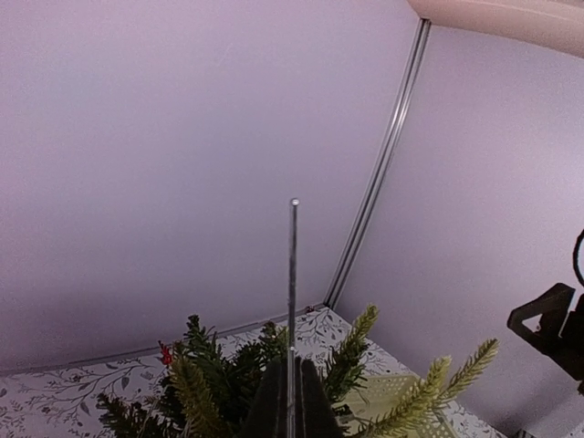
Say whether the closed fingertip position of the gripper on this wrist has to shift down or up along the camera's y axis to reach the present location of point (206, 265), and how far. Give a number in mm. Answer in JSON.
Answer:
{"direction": "down", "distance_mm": 51}

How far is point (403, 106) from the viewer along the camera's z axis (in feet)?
2.675

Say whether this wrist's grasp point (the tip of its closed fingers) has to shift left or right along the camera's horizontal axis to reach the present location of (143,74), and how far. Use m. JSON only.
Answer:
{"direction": "left", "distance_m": 0.209}

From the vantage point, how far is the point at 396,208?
85.5 cm

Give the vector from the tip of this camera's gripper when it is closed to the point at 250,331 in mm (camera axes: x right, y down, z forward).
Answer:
(-98, 241, 646)

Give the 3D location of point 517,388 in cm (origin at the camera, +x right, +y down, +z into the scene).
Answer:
(59.0, 44.7, 56.6)

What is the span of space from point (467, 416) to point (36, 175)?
1.012m

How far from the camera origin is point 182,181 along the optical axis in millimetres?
500

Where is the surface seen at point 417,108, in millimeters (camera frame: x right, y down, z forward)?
(364, -303, 798)

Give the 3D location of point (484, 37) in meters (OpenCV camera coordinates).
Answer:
(0.526, -0.478, 0.633)

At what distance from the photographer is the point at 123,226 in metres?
0.455

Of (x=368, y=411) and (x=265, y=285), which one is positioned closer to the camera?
(x=368, y=411)

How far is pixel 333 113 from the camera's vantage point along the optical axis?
669 millimetres

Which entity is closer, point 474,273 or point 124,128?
point 124,128

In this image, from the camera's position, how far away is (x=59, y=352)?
436mm

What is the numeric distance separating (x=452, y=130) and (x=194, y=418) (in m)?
0.836

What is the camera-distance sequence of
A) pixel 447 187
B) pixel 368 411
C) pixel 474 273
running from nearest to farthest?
pixel 368 411
pixel 474 273
pixel 447 187

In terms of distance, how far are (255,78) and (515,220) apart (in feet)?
2.172

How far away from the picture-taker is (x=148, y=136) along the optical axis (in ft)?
1.402

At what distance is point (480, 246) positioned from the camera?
2.223 feet

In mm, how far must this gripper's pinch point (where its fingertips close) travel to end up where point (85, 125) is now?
425

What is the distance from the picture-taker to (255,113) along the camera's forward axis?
0.539 m

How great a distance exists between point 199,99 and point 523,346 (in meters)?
0.893

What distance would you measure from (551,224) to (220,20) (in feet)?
2.627

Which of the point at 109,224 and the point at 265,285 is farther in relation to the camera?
the point at 265,285

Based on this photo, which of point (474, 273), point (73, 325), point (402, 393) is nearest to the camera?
point (73, 325)

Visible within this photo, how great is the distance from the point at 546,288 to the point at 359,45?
723 mm
